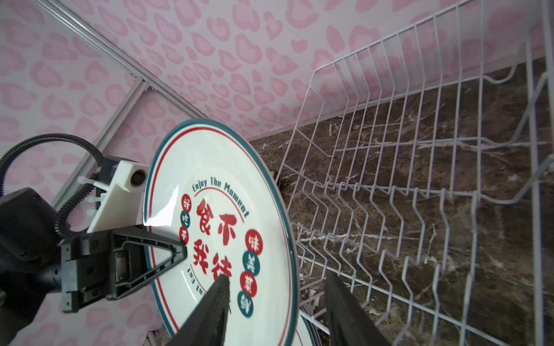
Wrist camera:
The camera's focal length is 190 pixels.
Prompt: From the wrist camera, does the dish rack @ column 414, row 173 show up left or right of the gripper? Reply in plain English.
Response: In the photo, the dish rack @ column 414, row 173 is found to the right of the gripper.

Prompt: How long is a straight line from the fingertips to the plate @ column 214, row 204? Reply in plain English.
Response: The plate @ column 214, row 204 is located 9.6 cm from the end effector's fingertips.

Prompt: Along the line the hand is pointing, how far ahead of the fingertips does the dish rack @ column 414, row 173 lie? Reply in plain English.
Response: In the gripper's forward direction, the gap from the tips to the dish rack @ column 414, row 173 measures 22.9 cm.

